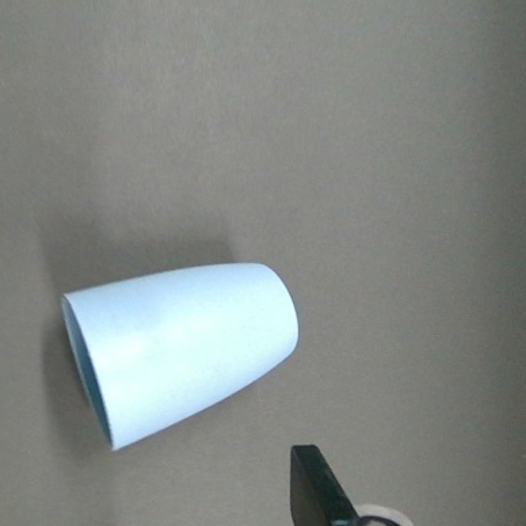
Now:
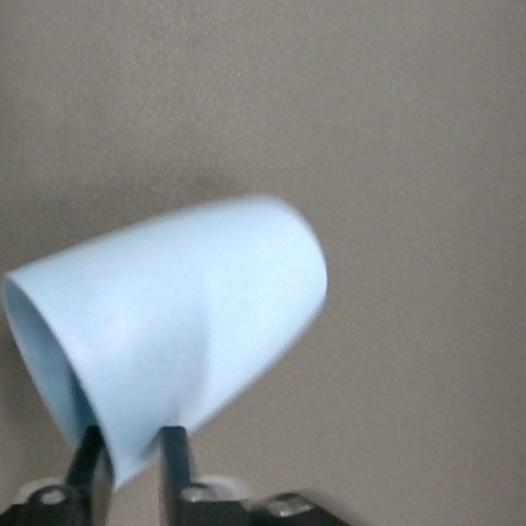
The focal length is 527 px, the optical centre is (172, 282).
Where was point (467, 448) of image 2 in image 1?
[406, 397]
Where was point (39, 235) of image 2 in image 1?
[64, 245]
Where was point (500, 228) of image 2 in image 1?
[428, 221]
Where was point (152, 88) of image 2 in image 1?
[145, 127]
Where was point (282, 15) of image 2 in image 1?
[244, 63]
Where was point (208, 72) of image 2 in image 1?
[187, 112]
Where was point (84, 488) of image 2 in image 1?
on the gripper
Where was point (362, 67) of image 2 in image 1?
[310, 99]
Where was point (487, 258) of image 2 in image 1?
[418, 246]
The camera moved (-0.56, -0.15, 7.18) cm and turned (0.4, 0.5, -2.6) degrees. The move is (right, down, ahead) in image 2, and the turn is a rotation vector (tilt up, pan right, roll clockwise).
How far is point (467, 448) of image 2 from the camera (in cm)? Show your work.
In image 1: (406, 397)
Lens distortion: small
Without the rotation = (406, 397) rotated by (-0.4, -0.5, 2.6) degrees = (395, 411)
Disparity in x = 395 - 467 = -72 px
Pixels from centre = 395 - 172 = 223 px
Depth = (focal length * move right - pixels from centre * move ahead) / disparity = (527 * (-0.56) - 223 * 7.18) / (-72) = (-295.12 - 1601.14) / (-72) = -1896.26 / (-72) = 26.3 cm
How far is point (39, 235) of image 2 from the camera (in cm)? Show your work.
In image 1: (64, 245)
Lens distortion: small
Without the rotation = (64, 245) rotated by (-0.4, -0.5, 2.6) degrees = (61, 244)
Disparity in x = 61 - 39 = 22 px
Pixels from centre = 61 - 172 = -111 px
Depth = (focal length * move right - pixels from centre * move ahead) / disparity = (527 * (-0.56) - (-111) * 7.18) / 22 = (-295.12 - (-796.98)) / 22 = 501.86 / 22 = 22.8 cm
